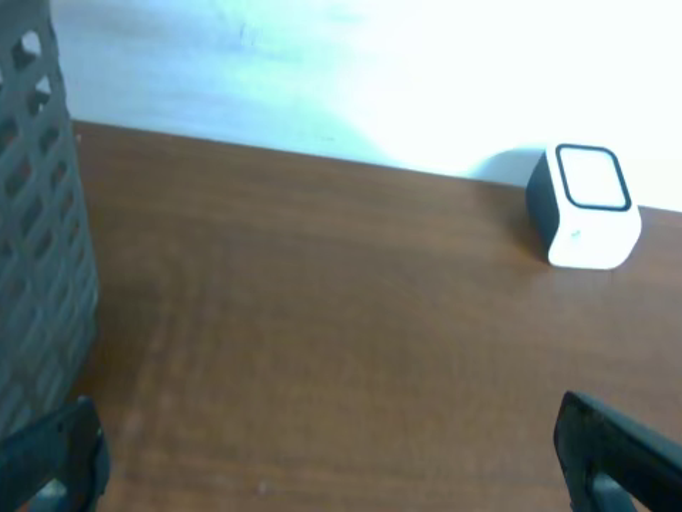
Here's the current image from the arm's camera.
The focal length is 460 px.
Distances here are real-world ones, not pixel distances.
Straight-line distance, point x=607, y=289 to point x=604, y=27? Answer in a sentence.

I get 0.269m.

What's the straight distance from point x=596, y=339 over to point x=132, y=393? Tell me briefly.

Roughly 0.412m.

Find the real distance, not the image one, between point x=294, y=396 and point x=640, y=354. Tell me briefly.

Somewhere around 0.326m.

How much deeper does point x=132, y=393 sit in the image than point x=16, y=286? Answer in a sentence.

That's about 0.119m.

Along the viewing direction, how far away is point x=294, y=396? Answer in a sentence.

It's 0.360m away.

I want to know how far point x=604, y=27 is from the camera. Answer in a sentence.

It's 0.469m away.

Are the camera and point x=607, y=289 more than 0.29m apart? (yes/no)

yes

